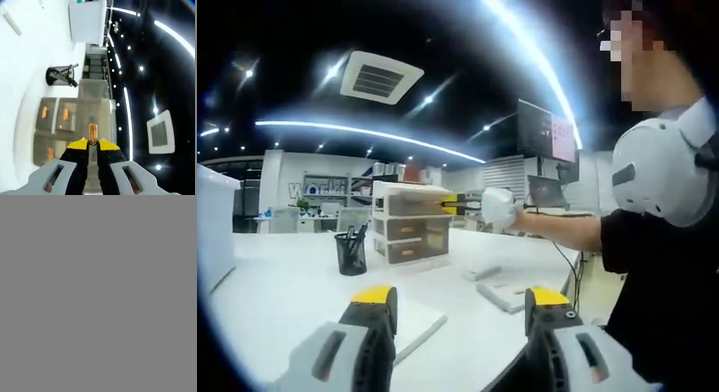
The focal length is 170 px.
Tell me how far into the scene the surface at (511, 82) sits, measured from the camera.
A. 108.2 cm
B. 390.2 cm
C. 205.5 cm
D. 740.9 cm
C.
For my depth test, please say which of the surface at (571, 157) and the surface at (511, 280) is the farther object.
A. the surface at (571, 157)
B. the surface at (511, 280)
A.
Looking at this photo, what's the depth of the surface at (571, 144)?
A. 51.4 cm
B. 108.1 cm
B.
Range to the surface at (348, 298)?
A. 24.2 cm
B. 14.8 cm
A.
